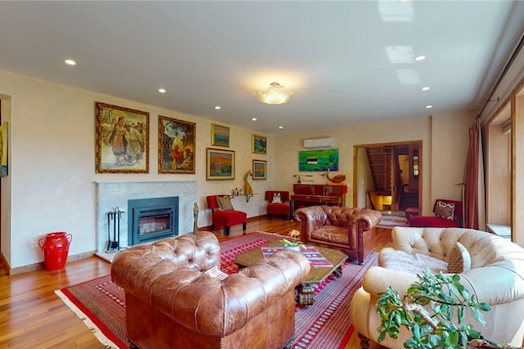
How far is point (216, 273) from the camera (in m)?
2.19
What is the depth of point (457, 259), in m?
1.96
